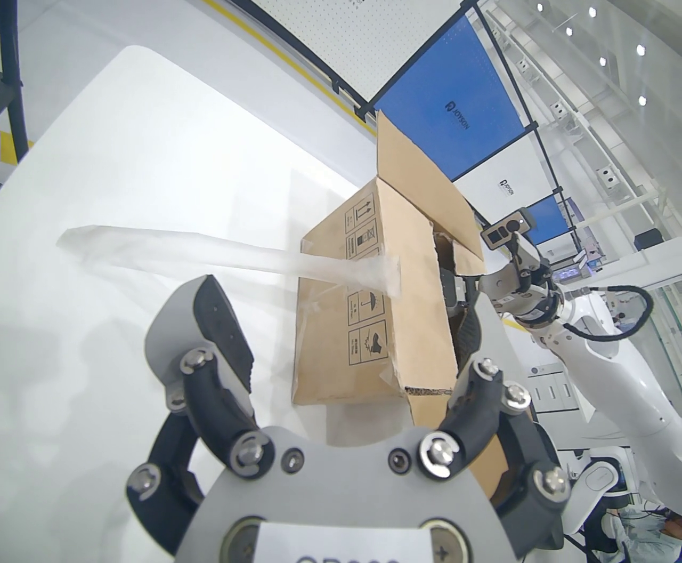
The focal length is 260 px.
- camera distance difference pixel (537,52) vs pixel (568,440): 2.07 meters
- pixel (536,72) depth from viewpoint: 4.39 meters
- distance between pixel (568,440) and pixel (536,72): 6.03 meters
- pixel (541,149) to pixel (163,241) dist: 3.72 meters
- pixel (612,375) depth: 0.30 meters
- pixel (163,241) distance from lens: 0.22 meters
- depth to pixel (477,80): 2.09 meters
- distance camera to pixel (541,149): 2.73 meters
